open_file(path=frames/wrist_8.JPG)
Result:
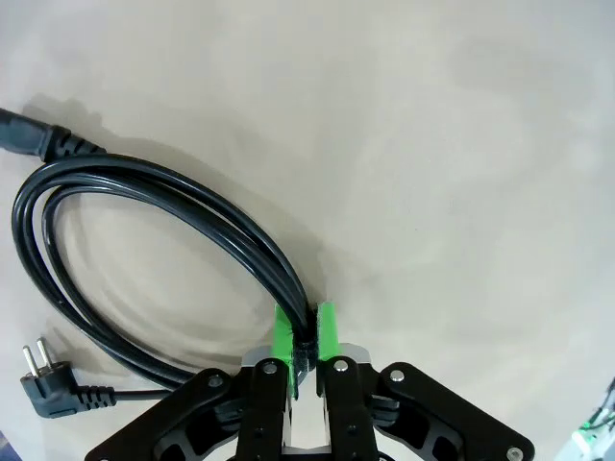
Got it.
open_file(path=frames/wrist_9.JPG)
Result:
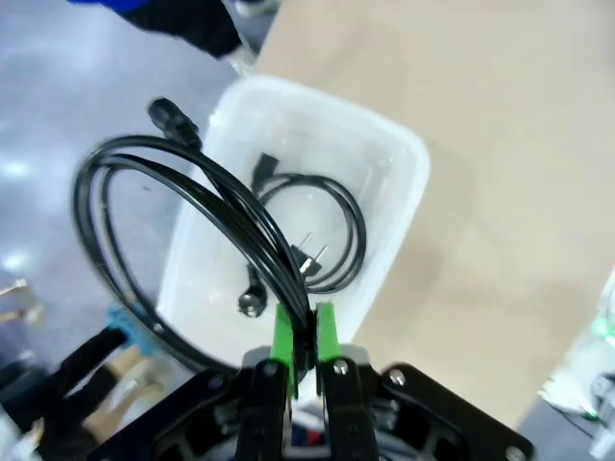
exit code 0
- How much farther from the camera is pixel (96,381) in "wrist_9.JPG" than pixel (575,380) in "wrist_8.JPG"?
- 99.1 centimetres
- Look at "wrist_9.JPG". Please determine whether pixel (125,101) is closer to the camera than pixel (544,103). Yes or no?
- no
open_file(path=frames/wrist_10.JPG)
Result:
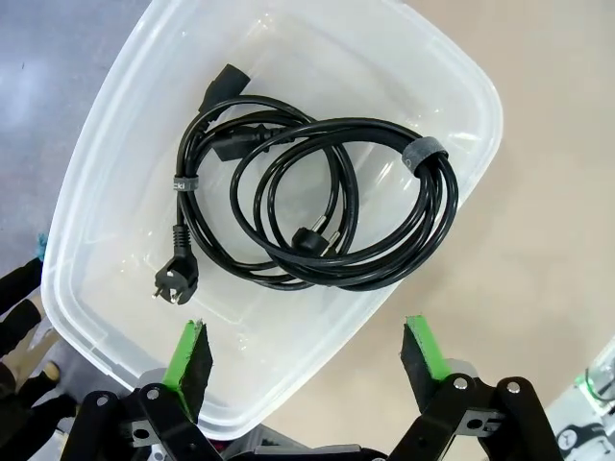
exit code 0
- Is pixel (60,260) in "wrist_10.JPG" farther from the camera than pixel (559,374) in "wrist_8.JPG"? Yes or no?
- yes
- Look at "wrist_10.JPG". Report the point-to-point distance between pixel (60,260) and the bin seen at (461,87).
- about 30.4 centimetres
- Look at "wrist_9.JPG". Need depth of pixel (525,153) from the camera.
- about 37.2 centimetres
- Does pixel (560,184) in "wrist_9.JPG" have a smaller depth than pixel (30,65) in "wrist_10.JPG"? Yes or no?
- yes
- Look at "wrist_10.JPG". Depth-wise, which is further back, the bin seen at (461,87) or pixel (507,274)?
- pixel (507,274)
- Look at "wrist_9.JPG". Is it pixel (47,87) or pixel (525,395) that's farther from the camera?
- pixel (47,87)
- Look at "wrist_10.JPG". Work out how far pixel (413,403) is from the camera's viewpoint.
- about 36.6 centimetres
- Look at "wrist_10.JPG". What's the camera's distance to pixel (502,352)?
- about 33.3 centimetres
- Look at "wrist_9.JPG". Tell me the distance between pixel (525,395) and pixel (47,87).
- about 231.2 centimetres
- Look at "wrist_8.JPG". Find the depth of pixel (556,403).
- about 21.1 centimetres
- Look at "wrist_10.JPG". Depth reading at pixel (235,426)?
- about 24.8 centimetres
